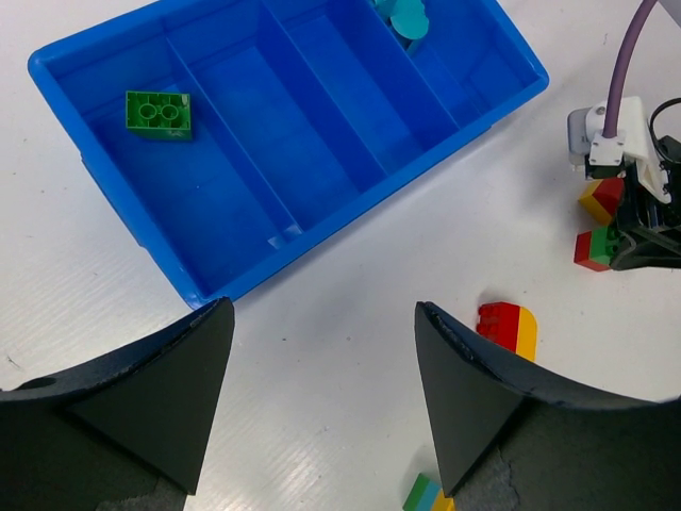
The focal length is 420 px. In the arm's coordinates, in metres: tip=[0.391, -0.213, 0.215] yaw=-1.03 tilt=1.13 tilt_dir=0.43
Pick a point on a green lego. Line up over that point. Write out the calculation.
Green lego: at (160, 116)
Going straight down, the gripper lands at: (277, 335)
Offset right in the picture ≈ -0.103 m
Offset up in the picture ≈ 0.167 m
Picture right, in the arm's axes = (cos(yaw), sin(yaw)) = (cos(-1.03), sin(-1.03)) = (0.515, -0.857)
Picture up, in the arm's axes = (-sin(yaw), cos(yaw)) = (0.857, 0.515)
Move = offset right × picture right + offset up × picture up = -0.103 × (0.515, -0.857) + 0.167 × (0.857, 0.515) = (0.090, 0.174) m
Target = tip + move = (0.391, -0.213) + (0.090, 0.174) = (0.481, -0.039) m
Distance to move = √(0.090² + 0.174²) = 0.196 m
Lined up before the move (within 0.02 m)? 0.196 ≥ 0.02, so no
